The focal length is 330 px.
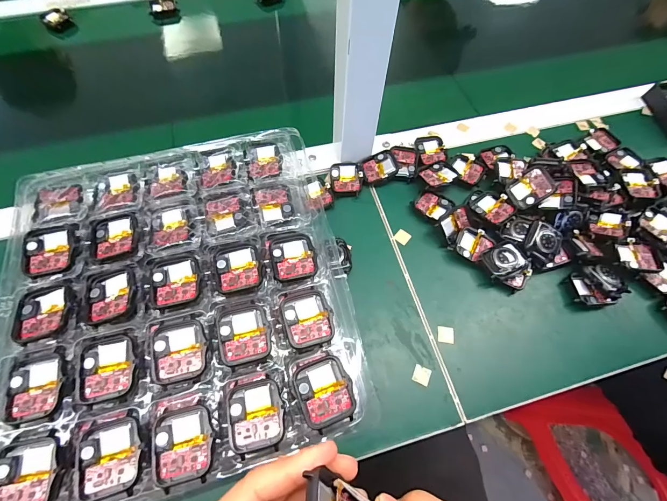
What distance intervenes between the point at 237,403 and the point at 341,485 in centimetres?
9.3

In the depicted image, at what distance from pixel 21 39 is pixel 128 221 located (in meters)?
0.900

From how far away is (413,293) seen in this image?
34.1 cm

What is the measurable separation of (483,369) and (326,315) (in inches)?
6.75

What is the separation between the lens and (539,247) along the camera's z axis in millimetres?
341

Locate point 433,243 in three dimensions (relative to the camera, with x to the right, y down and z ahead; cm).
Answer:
(11.2, -0.8, 36.6)

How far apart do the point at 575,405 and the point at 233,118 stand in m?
0.873

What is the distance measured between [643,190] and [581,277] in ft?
0.459

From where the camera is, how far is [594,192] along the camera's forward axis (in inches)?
14.42

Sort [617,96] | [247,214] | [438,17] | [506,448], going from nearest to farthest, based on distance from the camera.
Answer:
[247,214], [617,96], [506,448], [438,17]

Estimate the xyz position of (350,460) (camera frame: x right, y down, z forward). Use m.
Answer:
(0.010, 0.120, 0.187)

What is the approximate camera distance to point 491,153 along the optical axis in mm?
414

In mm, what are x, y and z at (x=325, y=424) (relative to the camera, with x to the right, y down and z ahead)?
(-5, 121, 226)

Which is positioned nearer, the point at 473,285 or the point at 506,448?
the point at 473,285

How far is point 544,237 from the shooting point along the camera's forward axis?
342 millimetres

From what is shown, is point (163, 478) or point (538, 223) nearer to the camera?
point (163, 478)

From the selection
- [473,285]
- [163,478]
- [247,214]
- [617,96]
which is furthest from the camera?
[617,96]

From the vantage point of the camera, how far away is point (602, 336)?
0.336 metres

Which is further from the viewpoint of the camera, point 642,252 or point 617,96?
point 617,96

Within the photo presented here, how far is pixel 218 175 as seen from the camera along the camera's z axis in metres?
0.328

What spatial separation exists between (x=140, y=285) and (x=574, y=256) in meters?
0.422

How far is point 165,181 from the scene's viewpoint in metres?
0.323

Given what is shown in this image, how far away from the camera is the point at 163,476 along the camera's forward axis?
8.21 inches
